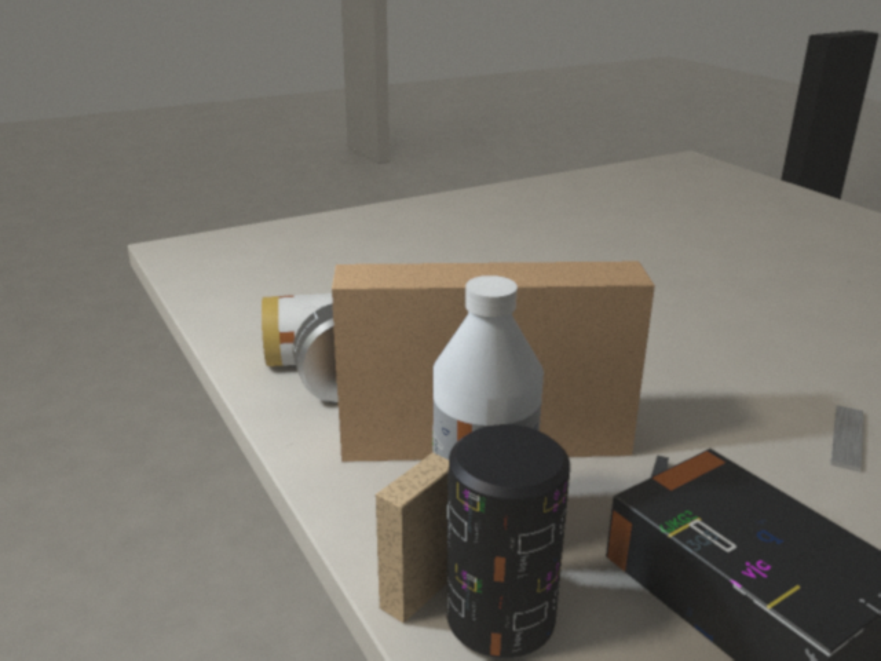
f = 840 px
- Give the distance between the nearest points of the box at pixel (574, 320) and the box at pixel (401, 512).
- 4.5 inches.
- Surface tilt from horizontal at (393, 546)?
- 90 degrees.
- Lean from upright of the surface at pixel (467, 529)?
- 0 degrees.
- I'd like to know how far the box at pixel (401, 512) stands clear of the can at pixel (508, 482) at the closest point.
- 0.4 inches.
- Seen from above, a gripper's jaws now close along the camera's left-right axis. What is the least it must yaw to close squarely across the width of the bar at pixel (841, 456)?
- 25 degrees.
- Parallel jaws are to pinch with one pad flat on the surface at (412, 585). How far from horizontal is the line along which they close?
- 0 degrees.
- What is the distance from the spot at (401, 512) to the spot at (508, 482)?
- 2.8 inches.
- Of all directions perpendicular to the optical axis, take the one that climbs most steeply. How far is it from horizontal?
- 63 degrees.
